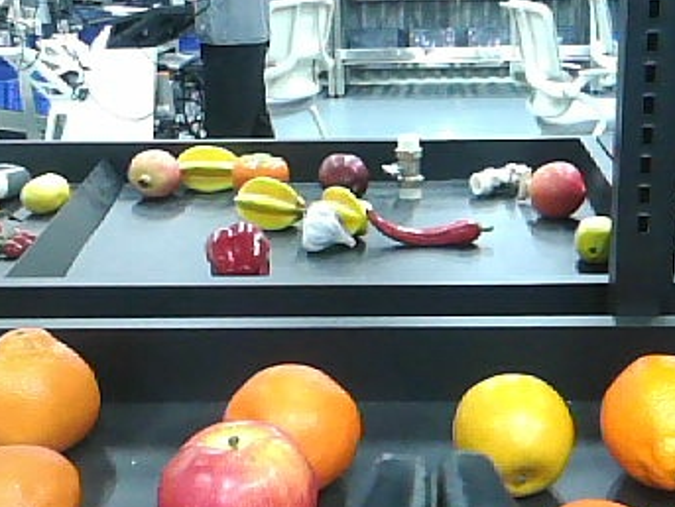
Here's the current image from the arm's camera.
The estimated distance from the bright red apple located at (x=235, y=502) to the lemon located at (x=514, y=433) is 19 cm.
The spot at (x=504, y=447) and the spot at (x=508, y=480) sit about 3 cm from each other.
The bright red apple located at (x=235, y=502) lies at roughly 56 cm from the camera.
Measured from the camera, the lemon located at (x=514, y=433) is 64 cm away.
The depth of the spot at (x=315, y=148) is 154 cm.
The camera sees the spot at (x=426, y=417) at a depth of 79 cm.
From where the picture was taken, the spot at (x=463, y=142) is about 152 cm away.
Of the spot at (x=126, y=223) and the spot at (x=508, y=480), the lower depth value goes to the spot at (x=508, y=480).
